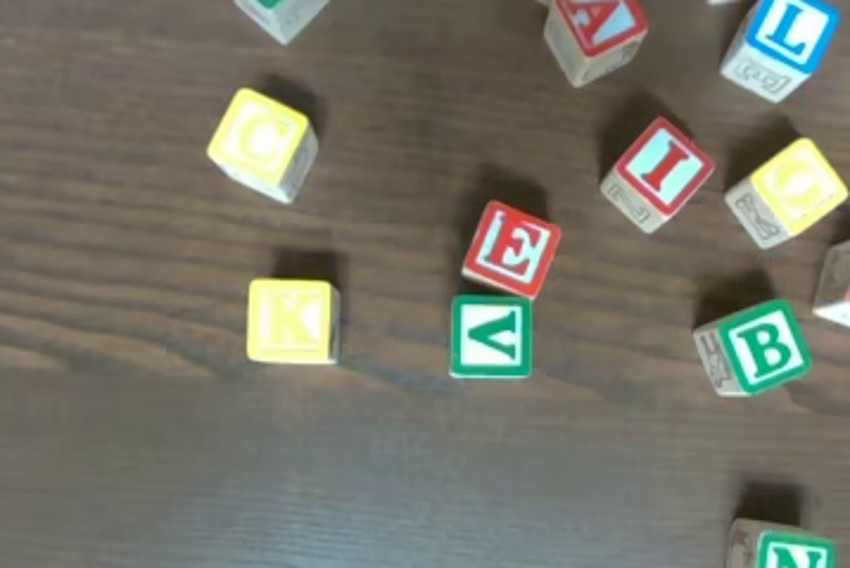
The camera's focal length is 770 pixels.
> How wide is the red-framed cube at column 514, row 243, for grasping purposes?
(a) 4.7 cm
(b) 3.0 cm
b
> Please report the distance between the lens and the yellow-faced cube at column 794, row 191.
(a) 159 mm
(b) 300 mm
b
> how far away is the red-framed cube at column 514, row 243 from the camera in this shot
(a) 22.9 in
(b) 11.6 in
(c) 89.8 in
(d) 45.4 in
b
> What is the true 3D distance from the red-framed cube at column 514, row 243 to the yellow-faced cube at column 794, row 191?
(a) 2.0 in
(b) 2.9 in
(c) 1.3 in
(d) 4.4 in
d
